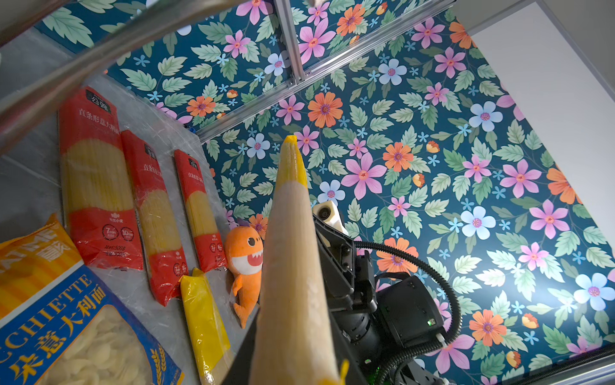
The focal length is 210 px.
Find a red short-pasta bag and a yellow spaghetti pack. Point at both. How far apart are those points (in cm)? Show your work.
Red short-pasta bag: pixel (206, 234), depth: about 49.7 cm
Yellow spaghetti pack: pixel (206, 326), depth: about 37.4 cm
Gap across the image: about 13.8 cm
Depth gap = 49.7 - 37.4 = 12.3 cm
Total distance = sqrt(gap across the image^2 + depth gap^2) = sqrt(13.8^2 + 12.3^2) = 18.5 cm
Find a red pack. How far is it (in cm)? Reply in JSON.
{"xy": [97, 197], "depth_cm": 29.2}
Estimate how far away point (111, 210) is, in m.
0.30
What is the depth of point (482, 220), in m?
0.62
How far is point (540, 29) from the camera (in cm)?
67.9
